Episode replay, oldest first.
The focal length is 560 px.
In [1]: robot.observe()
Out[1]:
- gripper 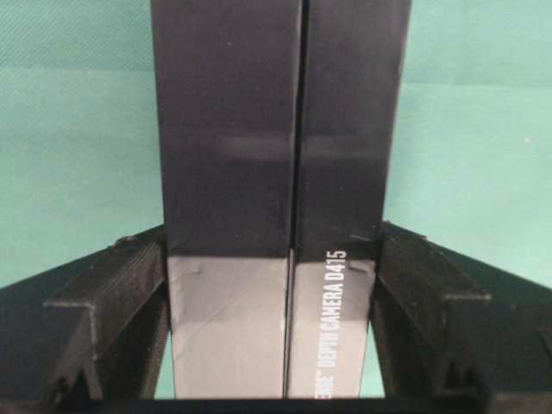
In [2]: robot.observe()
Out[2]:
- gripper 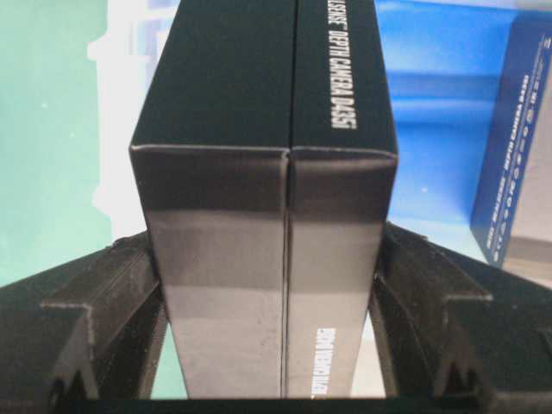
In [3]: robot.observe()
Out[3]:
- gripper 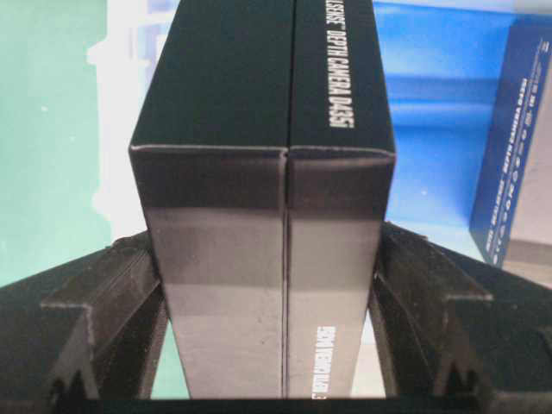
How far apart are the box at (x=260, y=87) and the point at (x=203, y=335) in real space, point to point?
6.6 centimetres

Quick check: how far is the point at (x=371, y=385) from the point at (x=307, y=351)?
26.7 centimetres

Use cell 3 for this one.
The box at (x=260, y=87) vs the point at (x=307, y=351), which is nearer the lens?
The box at (x=260, y=87)

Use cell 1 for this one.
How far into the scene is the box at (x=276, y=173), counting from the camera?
12.4 centimetres

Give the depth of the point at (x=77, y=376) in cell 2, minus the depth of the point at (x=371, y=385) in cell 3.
-30.5 centimetres

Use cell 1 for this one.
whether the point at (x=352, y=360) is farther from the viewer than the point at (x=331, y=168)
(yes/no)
Yes

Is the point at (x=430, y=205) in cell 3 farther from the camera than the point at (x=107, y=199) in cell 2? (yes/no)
Yes

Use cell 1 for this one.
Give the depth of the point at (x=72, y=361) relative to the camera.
8.6 centimetres

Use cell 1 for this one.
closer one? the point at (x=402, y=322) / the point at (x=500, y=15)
The point at (x=402, y=322)

